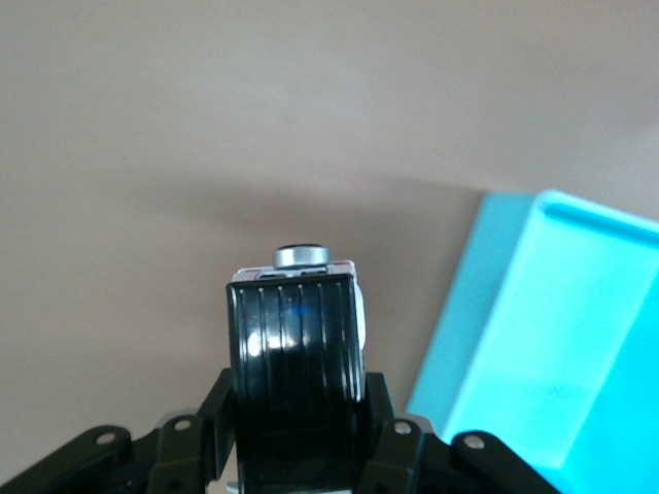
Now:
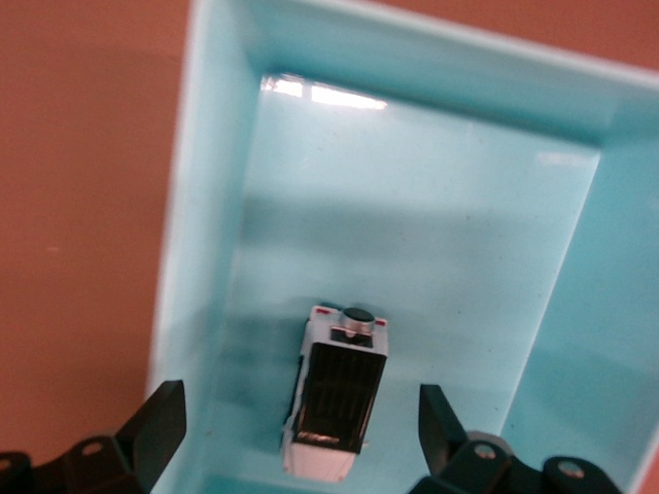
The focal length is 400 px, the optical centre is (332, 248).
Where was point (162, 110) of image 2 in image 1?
[425, 212]
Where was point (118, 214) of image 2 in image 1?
[385, 273]
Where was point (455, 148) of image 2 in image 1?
[589, 241]
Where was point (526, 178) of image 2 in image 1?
[626, 259]
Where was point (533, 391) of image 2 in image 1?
[619, 386]
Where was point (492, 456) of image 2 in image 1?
on the gripper
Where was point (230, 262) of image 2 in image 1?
[450, 305]
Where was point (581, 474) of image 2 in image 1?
on the gripper
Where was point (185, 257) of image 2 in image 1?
[489, 314]
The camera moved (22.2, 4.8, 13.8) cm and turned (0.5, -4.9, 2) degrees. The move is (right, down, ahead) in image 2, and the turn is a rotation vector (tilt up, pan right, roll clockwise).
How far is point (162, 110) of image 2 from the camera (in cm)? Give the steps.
In image 1: (425, 212)
Lens distortion: small
Corrected for the turn = (425, 212) rotated by (-0.5, 4.9, -2) degrees = (460, 211)
Shift in x = 460 − 162 = 298 px
Pixels from centre = 460 − 332 = 128 px
Depth = (focal length × move right − pixels from centre × move ahead) ÷ shift = (400 × 22.2 − 128 × 13.8) ÷ 298 = (8880 − 1766.4) ÷ 298 = 7113.6 ÷ 298 = 23.9 cm
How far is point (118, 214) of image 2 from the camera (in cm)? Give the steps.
In image 1: (385, 273)
Lens distortion: small
Corrected for the turn = (385, 273) rotated by (-0.5, 4.9, -2) degrees = (421, 274)
Shift in x = 421 − 118 = 303 px
Pixels from centre = 421 − 332 = 89 px
Depth = (focal length × move right − pixels from centre × move ahead) ÷ shift = (400 × 22.2 − 89 × 13.8) ÷ 303 = (8880 − 1228.2) ÷ 303 = 7651.8 ÷ 303 = 25.3 cm
